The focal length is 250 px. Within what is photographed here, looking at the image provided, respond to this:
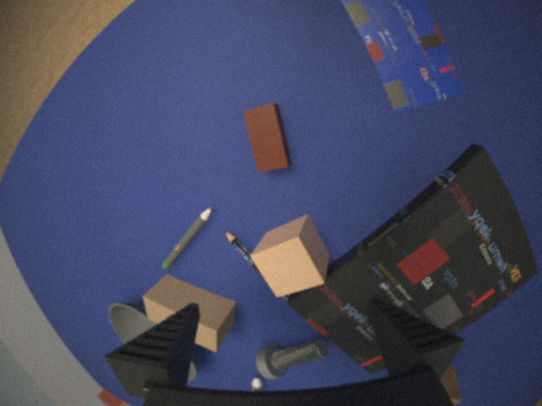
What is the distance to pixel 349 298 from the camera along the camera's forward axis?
0.173 m

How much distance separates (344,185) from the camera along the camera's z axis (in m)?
0.165

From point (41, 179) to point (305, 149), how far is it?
42.7cm

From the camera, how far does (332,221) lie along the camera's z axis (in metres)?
0.176

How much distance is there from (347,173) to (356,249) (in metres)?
0.055

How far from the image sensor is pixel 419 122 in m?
0.136

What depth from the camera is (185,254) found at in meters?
0.230

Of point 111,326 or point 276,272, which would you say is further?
point 111,326

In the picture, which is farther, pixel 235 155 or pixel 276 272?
pixel 235 155

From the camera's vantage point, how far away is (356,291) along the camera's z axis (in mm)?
169

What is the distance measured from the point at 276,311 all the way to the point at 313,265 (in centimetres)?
9.8

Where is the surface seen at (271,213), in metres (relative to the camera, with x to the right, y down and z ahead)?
(0.000, 0.008, 0.188)

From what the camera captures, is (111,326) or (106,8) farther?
(106,8)

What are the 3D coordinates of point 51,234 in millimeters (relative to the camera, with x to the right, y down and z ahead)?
(-406, 55, 337)

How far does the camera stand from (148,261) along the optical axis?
25.4 centimetres

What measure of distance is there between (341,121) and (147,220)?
201 millimetres

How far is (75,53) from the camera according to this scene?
101.3cm
